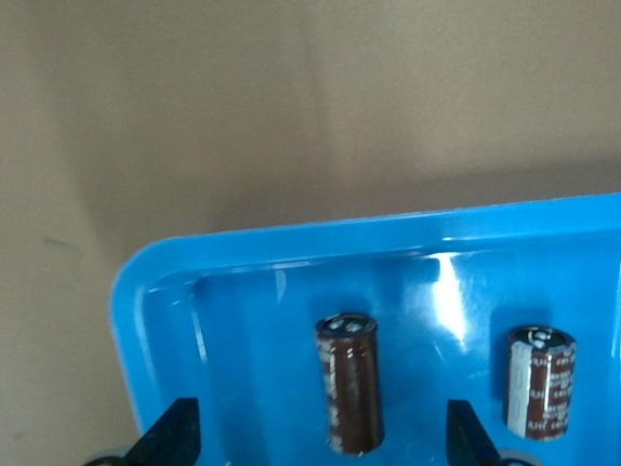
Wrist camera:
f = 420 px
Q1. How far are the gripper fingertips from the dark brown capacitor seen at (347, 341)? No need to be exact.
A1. Close to 3 centimeters.

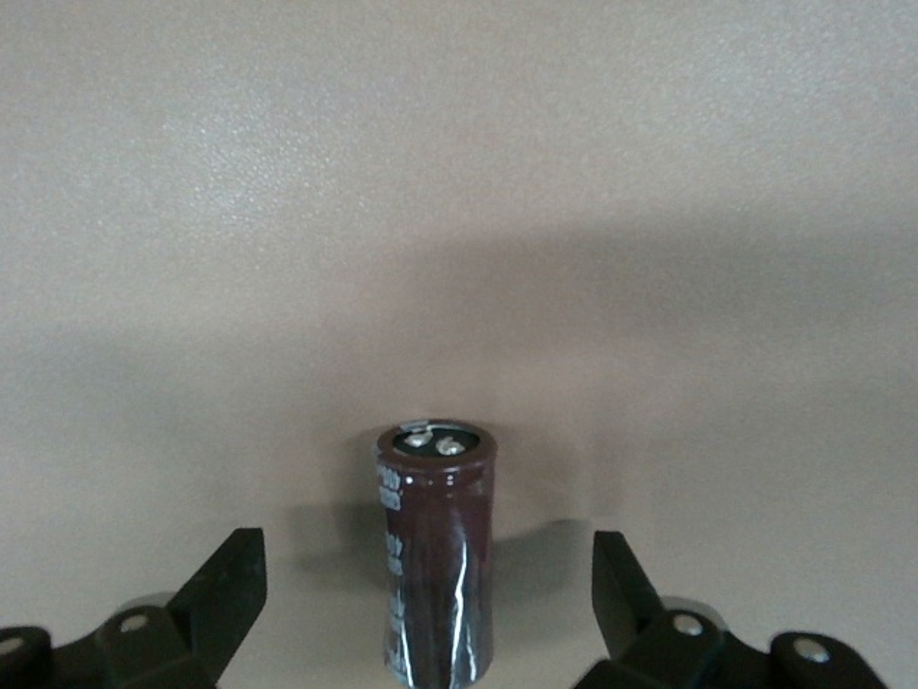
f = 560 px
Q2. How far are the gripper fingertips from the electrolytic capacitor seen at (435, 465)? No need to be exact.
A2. Close to 5 centimeters.

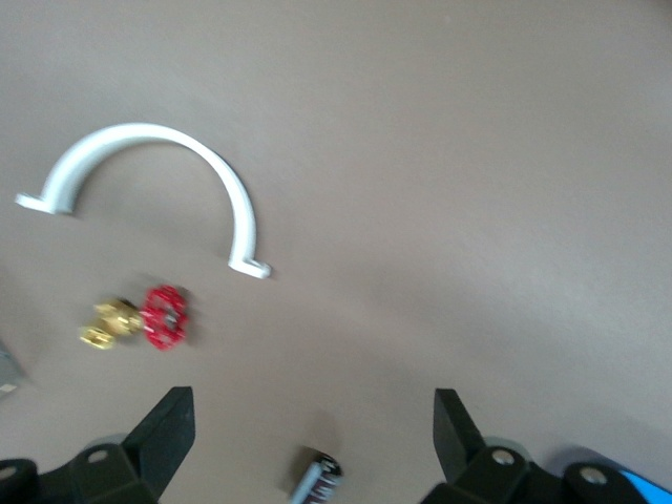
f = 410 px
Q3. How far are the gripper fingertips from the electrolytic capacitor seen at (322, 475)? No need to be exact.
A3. Close to 22 centimeters.

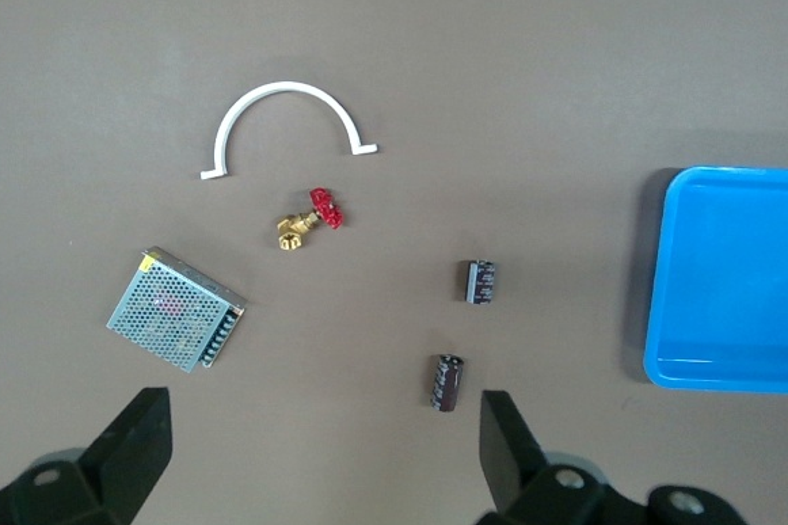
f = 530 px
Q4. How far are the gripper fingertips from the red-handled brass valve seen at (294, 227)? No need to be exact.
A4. Close to 43 centimeters.

